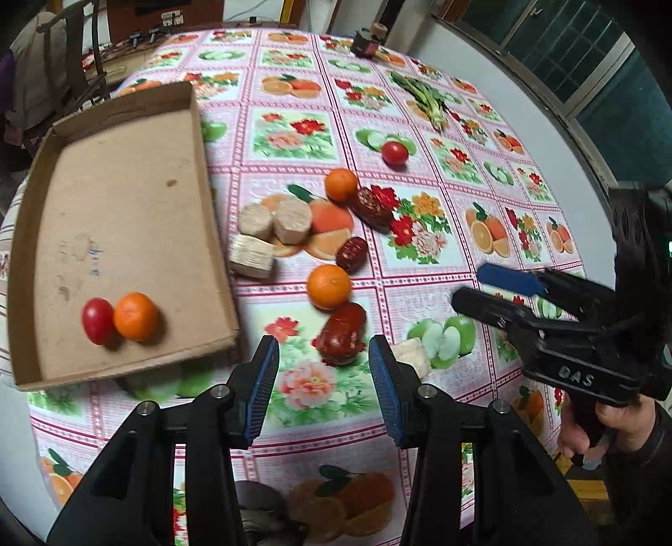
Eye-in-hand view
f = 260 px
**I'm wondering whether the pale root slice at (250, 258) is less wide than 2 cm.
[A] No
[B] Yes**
A

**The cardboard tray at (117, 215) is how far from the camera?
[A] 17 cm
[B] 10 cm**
A

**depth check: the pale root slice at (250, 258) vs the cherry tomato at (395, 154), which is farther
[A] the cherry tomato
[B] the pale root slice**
A

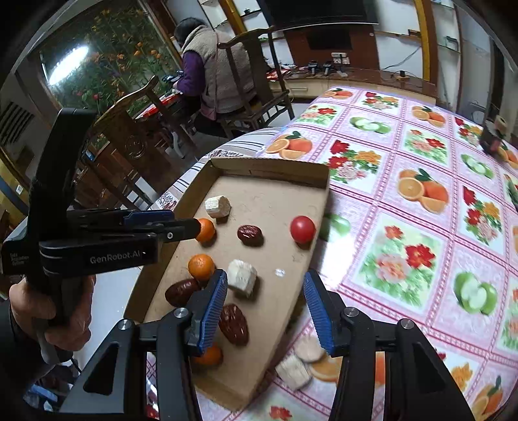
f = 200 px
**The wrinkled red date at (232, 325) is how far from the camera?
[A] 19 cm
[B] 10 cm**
A

